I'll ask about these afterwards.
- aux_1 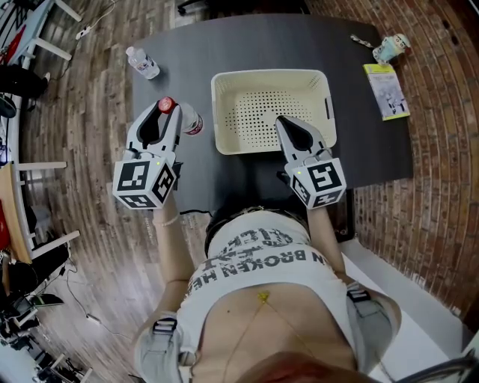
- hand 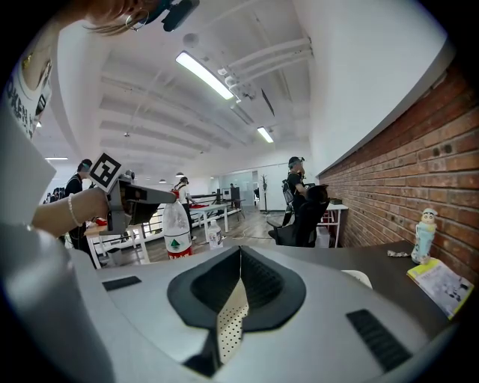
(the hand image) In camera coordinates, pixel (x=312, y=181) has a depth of 4.1m.
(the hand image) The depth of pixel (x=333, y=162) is 1.5m.
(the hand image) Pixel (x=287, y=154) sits 4.5m from the camera.
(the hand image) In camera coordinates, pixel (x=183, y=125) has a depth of 3.5m.
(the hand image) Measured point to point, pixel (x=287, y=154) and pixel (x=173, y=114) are 4.5m apart.
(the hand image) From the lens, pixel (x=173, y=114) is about 2.8m away.
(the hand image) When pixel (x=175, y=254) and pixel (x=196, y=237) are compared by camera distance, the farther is pixel (x=196, y=237).
